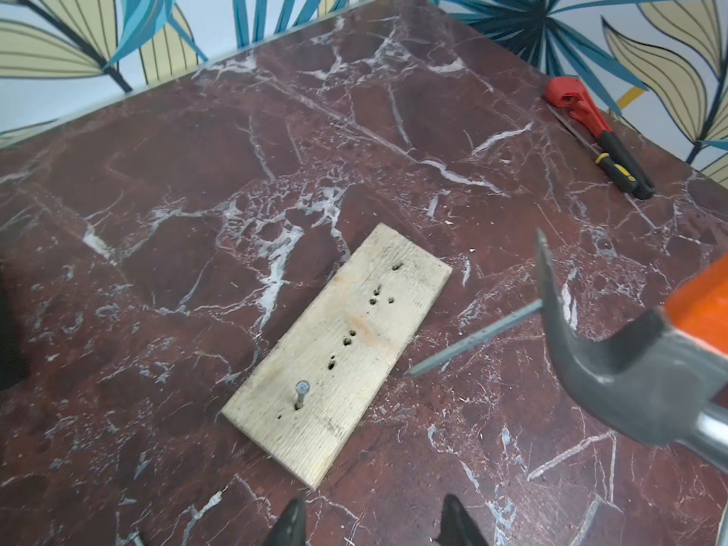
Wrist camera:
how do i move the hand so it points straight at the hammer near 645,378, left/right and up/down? 8.7 cm to the right, then 1.9 cm up.
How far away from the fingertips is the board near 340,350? About 17.4 cm.
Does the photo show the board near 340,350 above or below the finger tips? Above.
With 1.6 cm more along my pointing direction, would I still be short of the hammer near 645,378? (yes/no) Yes.
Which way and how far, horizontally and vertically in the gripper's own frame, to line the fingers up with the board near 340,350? 2.4 cm to the left, then 5.7 cm down.
